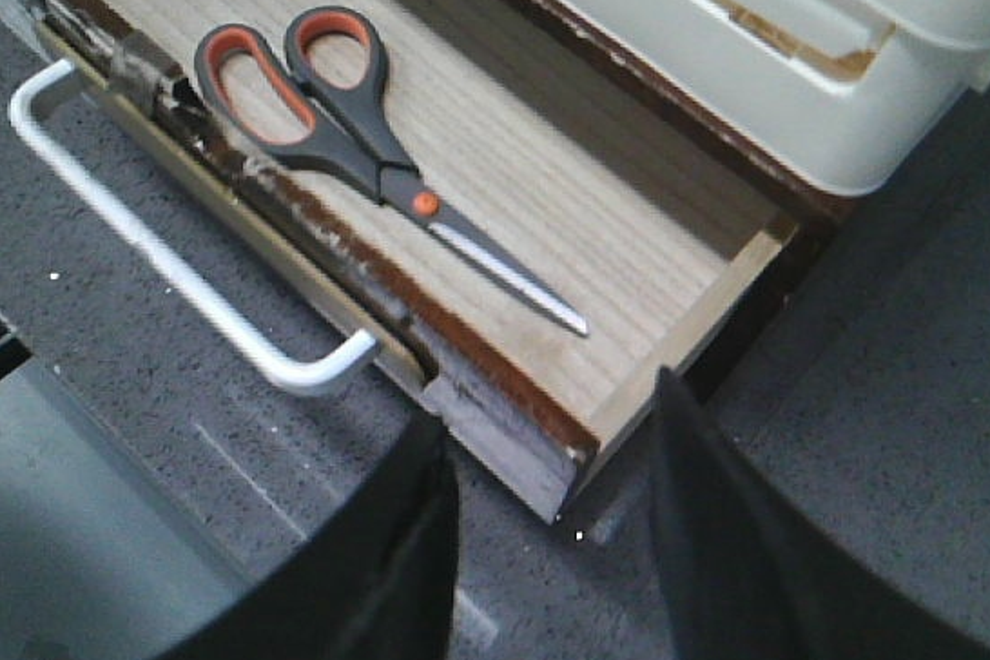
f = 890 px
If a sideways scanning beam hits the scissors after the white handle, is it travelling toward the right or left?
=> right
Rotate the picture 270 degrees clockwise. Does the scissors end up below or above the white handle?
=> above
